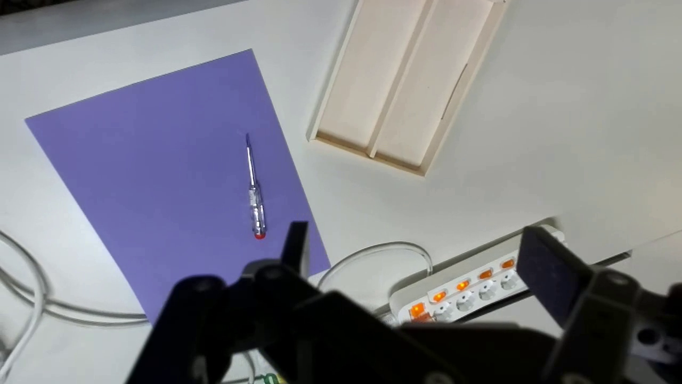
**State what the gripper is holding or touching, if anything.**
The gripper doesn't appear to be holding anything.

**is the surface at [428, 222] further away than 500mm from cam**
yes

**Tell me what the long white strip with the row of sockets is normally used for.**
It is used to supply power to several electrical devices from one outlet.

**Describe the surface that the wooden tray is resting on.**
It is resting on a plain white tabletop.

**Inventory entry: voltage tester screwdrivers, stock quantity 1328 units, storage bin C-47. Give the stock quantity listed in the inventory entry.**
The listed stock quantity is 1328 units.

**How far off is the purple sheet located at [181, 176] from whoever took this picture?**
~491mm

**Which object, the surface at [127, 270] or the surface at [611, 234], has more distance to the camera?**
the surface at [611, 234]

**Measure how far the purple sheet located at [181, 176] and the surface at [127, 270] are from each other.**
~148mm

